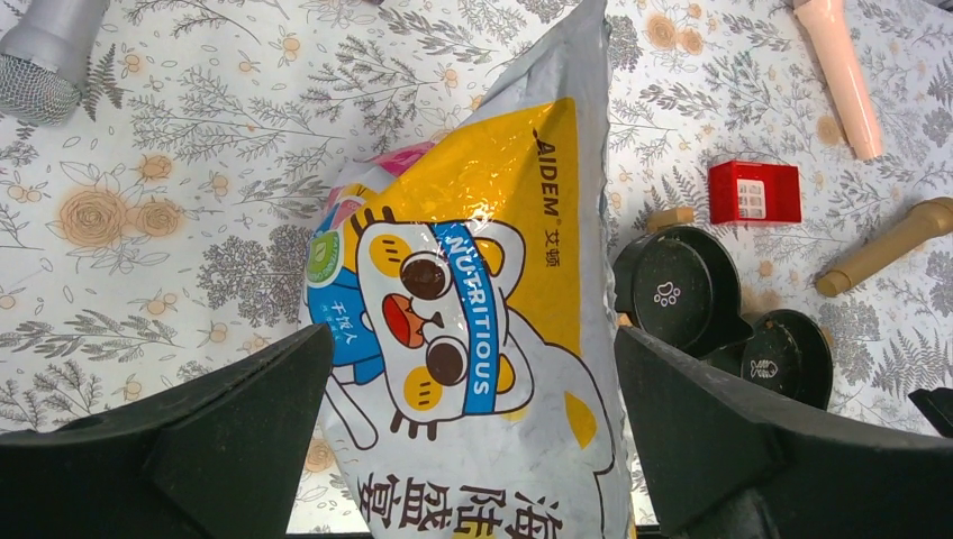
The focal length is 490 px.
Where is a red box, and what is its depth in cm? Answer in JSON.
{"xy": [752, 188], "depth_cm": 55.3}
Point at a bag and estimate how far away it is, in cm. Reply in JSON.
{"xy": [457, 294], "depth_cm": 23.6}
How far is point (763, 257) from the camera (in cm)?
55.5
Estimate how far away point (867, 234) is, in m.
0.614
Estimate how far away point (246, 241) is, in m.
0.383
